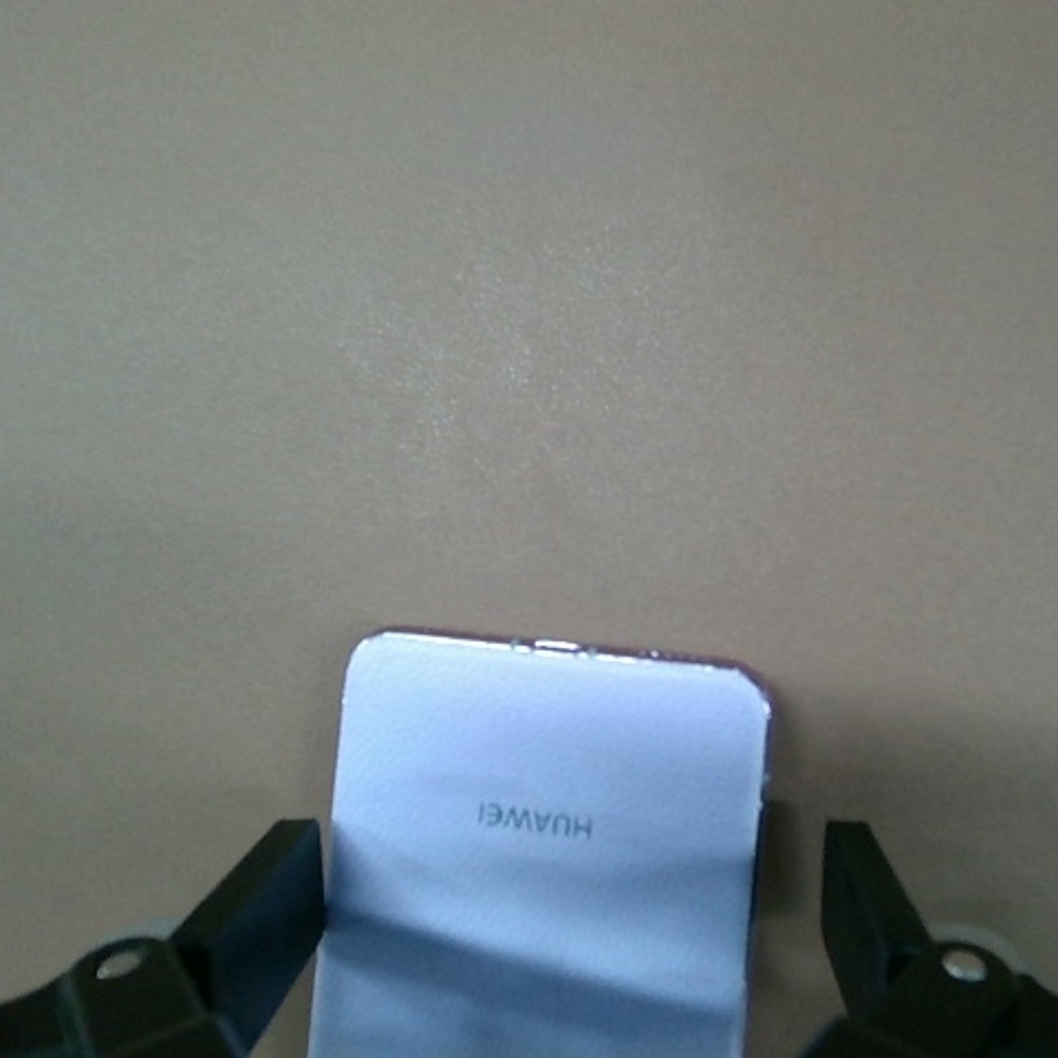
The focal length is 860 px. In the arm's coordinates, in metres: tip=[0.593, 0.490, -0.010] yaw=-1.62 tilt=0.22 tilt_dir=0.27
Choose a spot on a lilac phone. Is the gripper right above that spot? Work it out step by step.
Lilac phone: at (543, 849)
Going straight down, the gripper lands at: (582, 843)
Error right in the picture ~ -0.004 m
Error up in the picture ~ 0.004 m
Picture right, in the arm's axes = (cos(yaw), sin(yaw)) = (cos(-1.62), sin(-1.62)) = (-0.049, -0.999)
Picture up, in the arm's axes = (-sin(yaw), cos(yaw)) = (0.999, -0.049)
Move = error right * picture right + error up * picture up = -0.004 * (-0.049, -0.999) + 0.004 * (0.999, -0.049) = (0.004, 0.004) m
Target = tip + move = (0.593, 0.490) + (0.004, 0.004) = (0.597, 0.494) m
Distance to move = sqrt(0.004**2 + 0.004**2) = 0.006 m
Lined up (within 0.02 m)? 0.006 < 0.02, so yes
